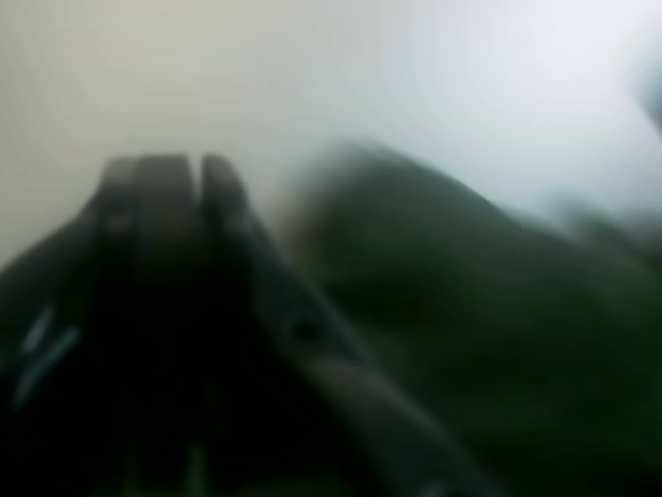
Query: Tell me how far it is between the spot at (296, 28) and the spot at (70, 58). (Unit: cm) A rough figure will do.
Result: About 10 cm
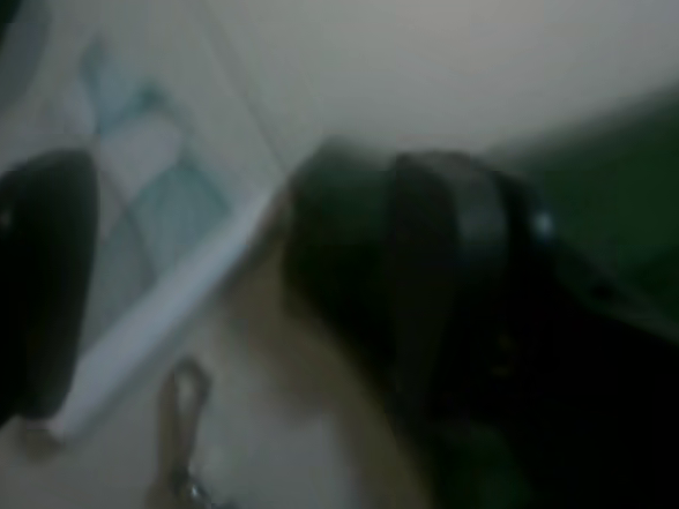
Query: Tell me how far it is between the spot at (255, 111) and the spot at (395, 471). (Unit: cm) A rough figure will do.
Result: About 14 cm
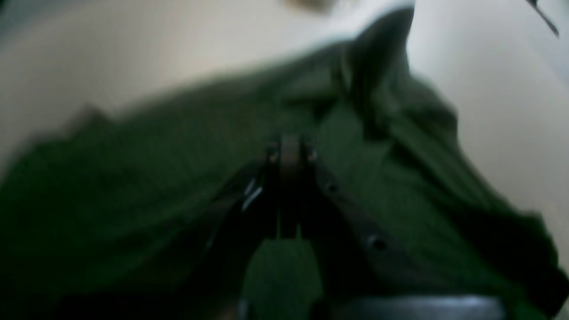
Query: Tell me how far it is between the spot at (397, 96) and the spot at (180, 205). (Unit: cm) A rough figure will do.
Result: About 22 cm
